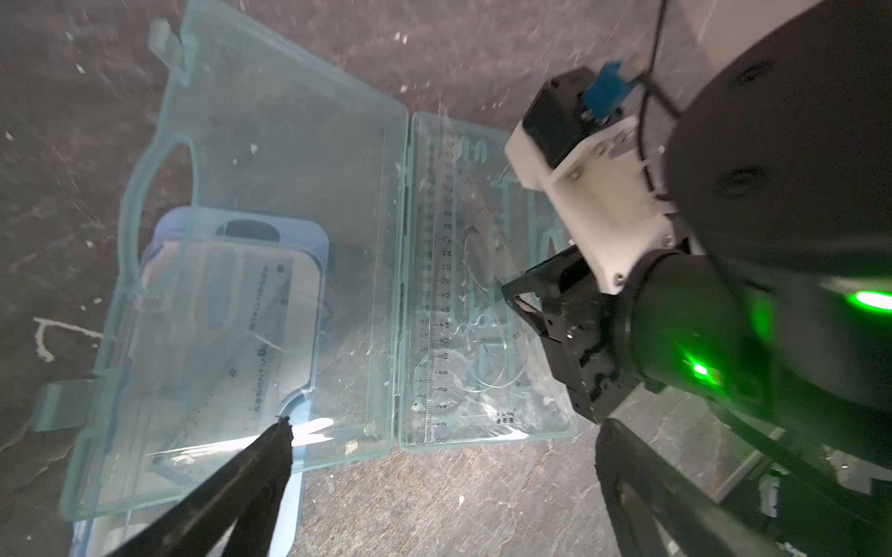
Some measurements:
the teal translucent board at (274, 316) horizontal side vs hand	left
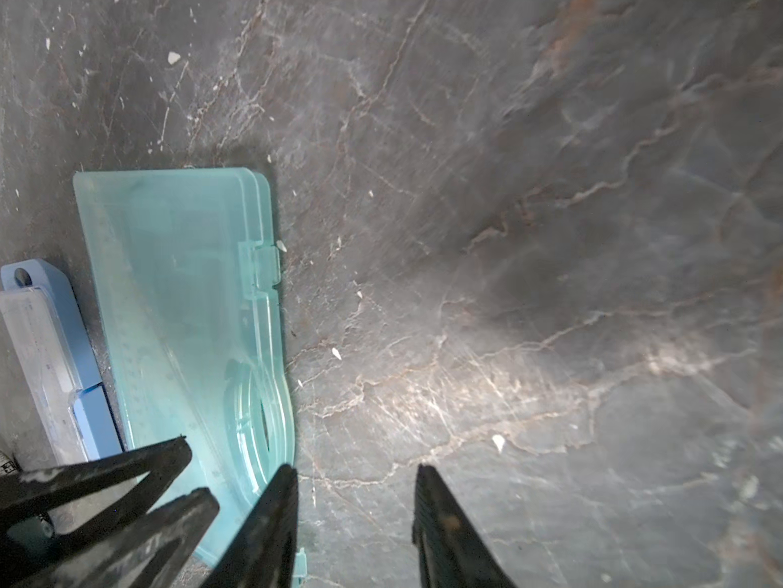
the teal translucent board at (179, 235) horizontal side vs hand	left
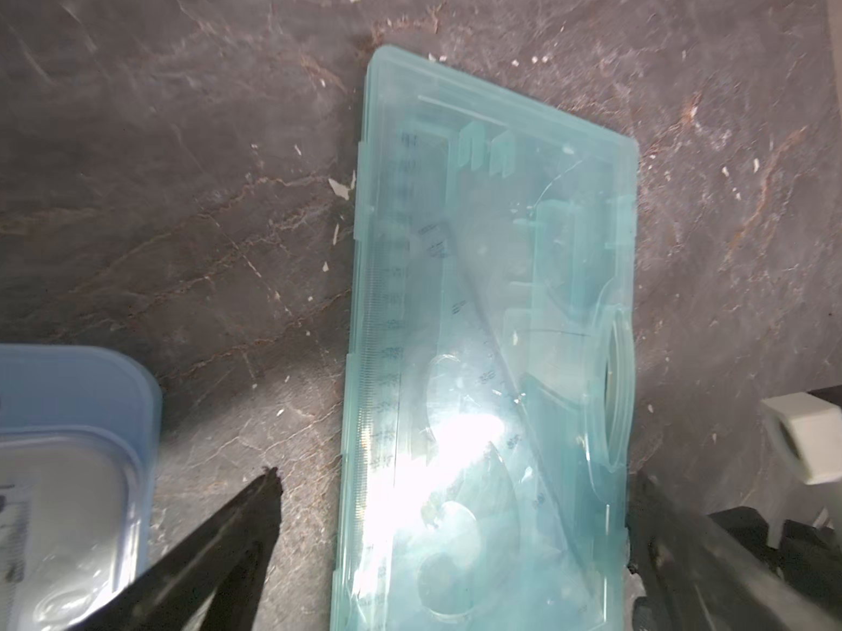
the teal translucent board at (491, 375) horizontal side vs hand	right
